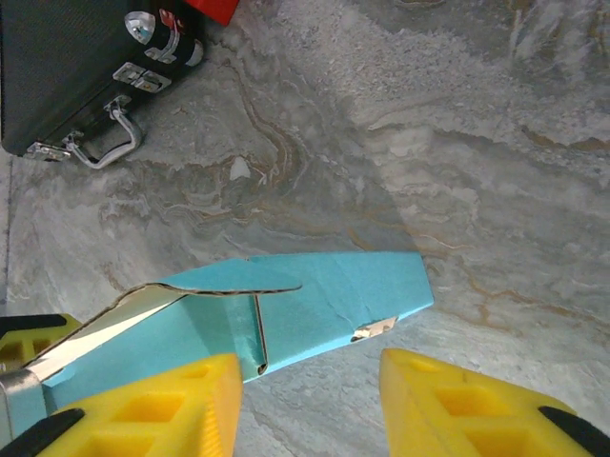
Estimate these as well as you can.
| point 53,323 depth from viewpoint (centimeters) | 16 |
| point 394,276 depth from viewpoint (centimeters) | 18 |
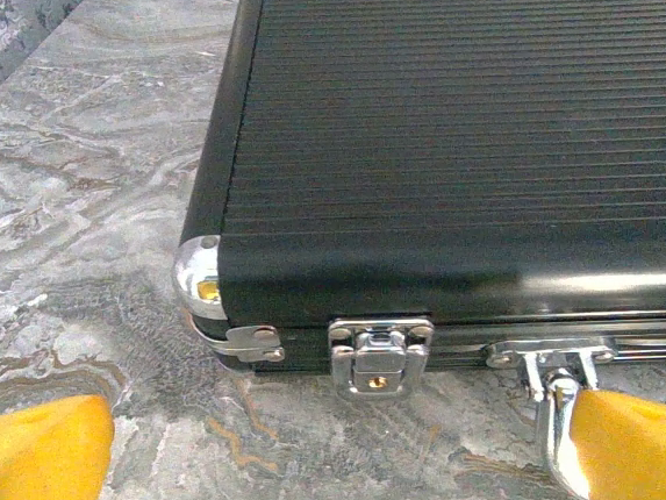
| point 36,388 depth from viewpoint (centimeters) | 16 |
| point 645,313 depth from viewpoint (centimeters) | 11 |
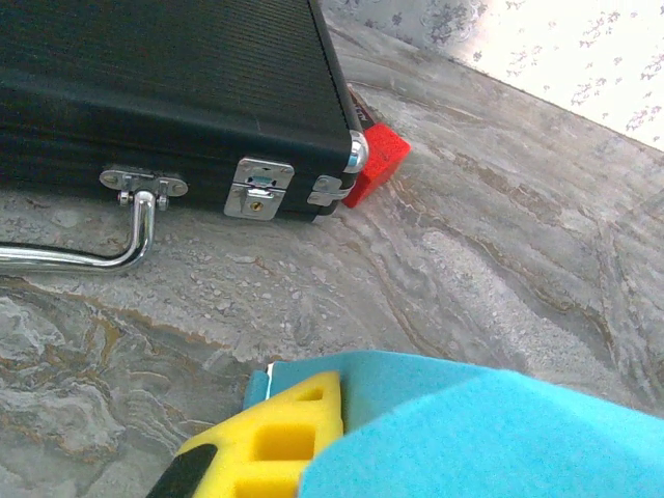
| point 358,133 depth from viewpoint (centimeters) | 20 |
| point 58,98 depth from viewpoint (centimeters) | 15 |
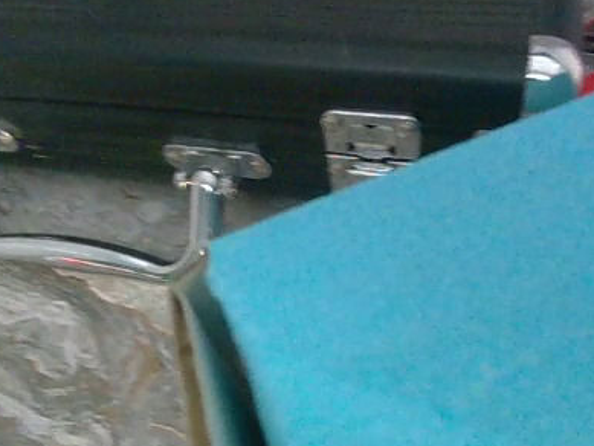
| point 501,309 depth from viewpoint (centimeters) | 6 |
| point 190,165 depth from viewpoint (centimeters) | 19 |
